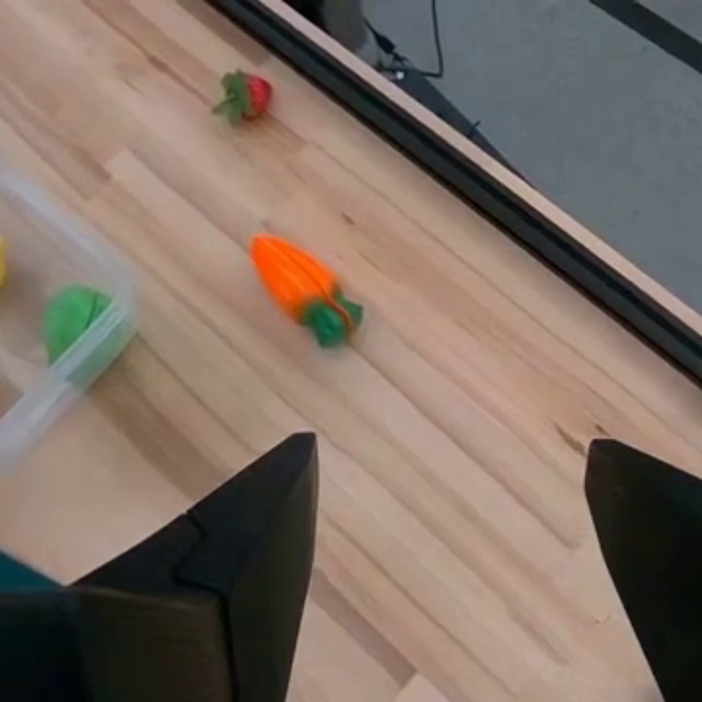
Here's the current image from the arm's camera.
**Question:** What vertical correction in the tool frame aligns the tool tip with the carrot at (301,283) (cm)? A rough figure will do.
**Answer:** You'd move 4 cm down.

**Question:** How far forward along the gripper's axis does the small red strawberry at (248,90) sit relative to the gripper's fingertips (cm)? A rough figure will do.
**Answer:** Approximately 40 cm.

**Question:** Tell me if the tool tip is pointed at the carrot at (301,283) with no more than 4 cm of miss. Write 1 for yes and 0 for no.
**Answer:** 0

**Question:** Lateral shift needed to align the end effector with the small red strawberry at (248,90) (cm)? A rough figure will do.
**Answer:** Best guess: 11 cm left.

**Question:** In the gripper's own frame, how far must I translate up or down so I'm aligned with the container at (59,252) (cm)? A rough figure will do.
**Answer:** Move the gripper 3 cm down.

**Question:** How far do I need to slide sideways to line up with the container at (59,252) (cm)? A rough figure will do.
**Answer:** 25 cm left, more or less.

